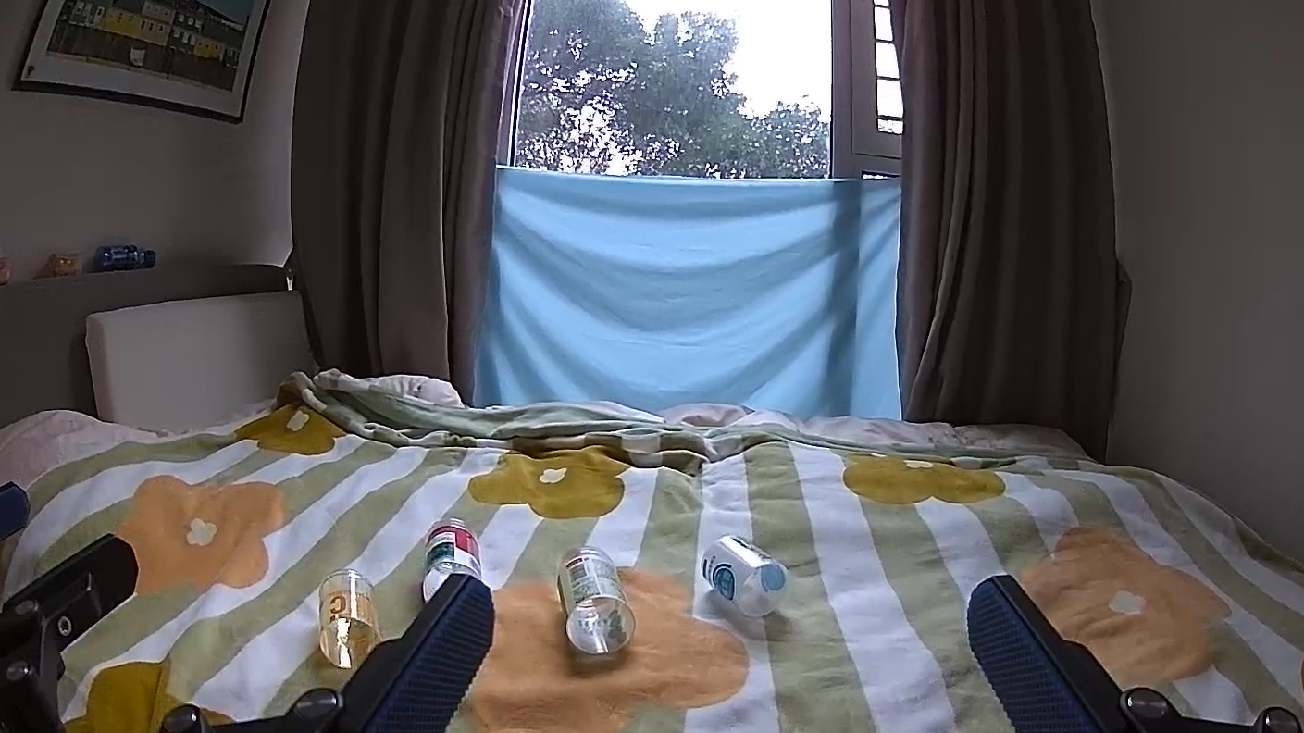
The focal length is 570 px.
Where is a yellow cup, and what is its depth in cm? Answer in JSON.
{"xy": [347, 614], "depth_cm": 38.0}
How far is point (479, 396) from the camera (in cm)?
134.3
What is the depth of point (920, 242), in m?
1.210
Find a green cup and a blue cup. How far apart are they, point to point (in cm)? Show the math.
Green cup: pixel (594, 601), depth ≈ 44.8 cm
Blue cup: pixel (745, 576), depth ≈ 50.9 cm
Gap across the image ≈ 12.7 cm
Depth gap = 50.9 - 44.8 = 6.1 cm
Distance = √(gap across the image² + depth gap²) = √(12.7² + 6.1²) = 14.1 cm
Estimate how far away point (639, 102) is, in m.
1.270
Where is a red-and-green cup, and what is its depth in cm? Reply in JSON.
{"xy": [451, 559], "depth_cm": 47.7}
